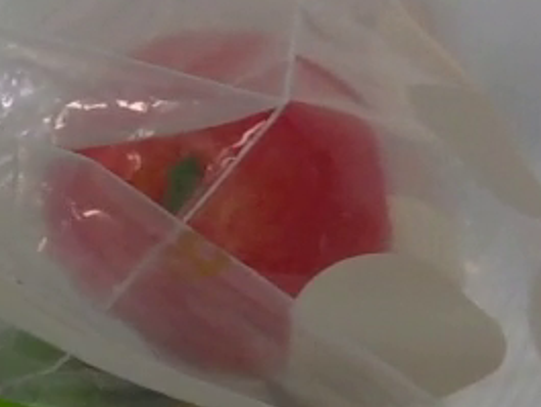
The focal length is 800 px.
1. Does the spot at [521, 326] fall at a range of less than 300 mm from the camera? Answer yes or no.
yes
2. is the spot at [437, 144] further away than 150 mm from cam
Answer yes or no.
yes
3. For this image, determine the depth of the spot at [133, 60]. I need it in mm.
It's roughly 203 mm from the lens.
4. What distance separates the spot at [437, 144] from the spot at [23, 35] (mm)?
It's about 111 mm.
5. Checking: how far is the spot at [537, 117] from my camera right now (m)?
That's 0.218 m.
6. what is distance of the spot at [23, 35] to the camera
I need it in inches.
Somewhere near 8.5 in.
